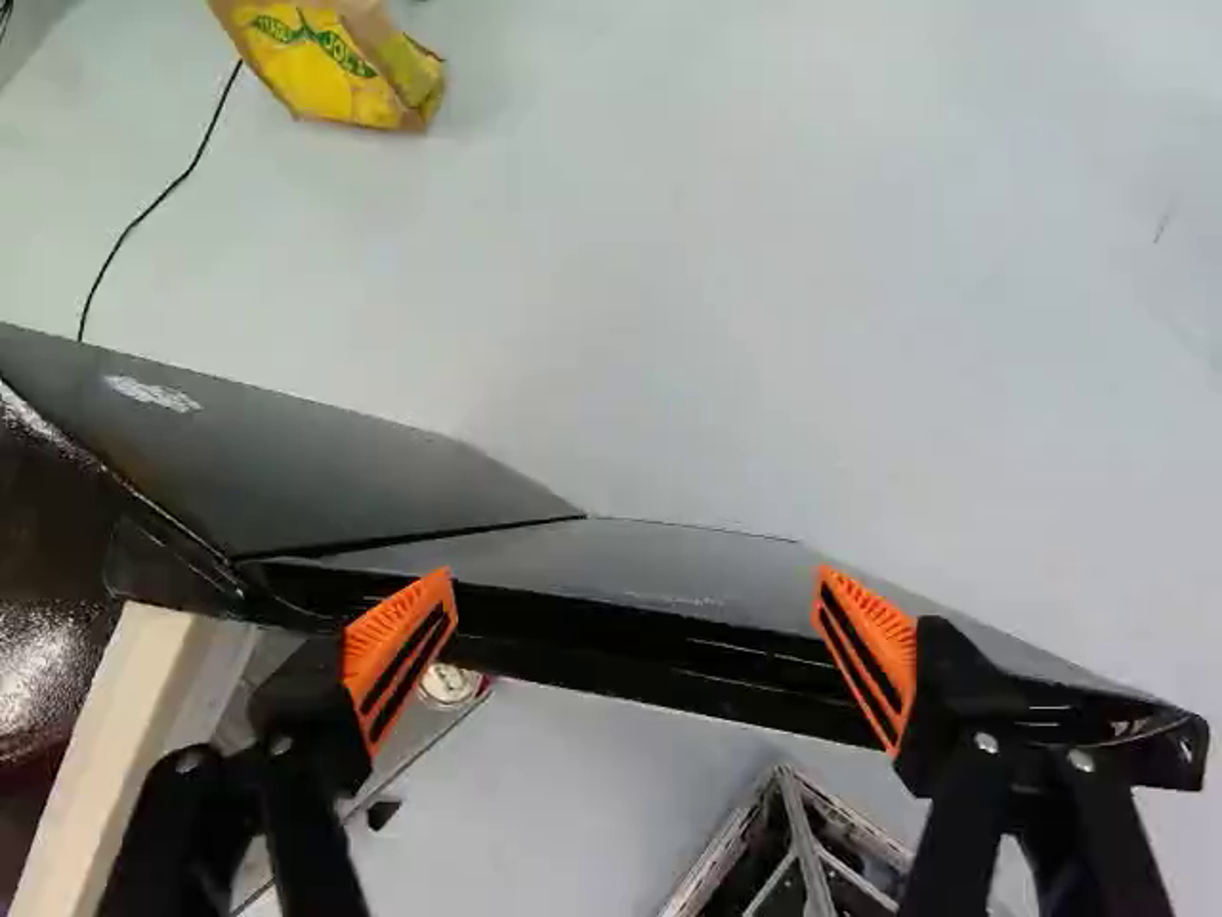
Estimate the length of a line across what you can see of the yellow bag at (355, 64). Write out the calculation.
True size ≈ 47.3 cm
Opposite edges: (251, 64), (442, 64)
Apparent size = 442 - 251 = 191 px
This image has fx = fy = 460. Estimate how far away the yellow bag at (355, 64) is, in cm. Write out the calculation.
Depth = focal length · true size / apparent size = 460 · 47.3 / 191 = 113.9 cm
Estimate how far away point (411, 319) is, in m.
1.143
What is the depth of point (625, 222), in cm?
106.9
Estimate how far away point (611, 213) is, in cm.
107.6
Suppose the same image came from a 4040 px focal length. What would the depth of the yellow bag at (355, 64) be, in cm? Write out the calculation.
Depth = focal length · true size / apparent size = 4040 · 47.3 / 191 = 1000.5 cm
